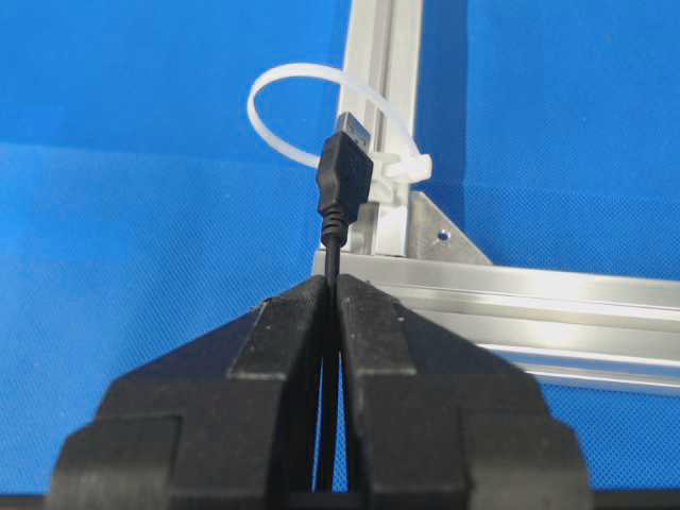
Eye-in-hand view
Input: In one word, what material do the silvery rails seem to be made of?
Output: Metal
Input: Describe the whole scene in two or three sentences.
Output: A dark gripper reaches up from the bottom of the view, with a black cable and its USB connector between its fingers. Behind the connector are silvery rails joined at a corner, with a looped white cable tie fastened around one of them. Everything is set against a blue, fabric-like surface.
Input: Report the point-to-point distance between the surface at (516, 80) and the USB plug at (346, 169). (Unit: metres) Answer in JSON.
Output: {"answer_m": 0.159}
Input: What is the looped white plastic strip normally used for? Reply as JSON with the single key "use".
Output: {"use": "fastening or bundling things together"}
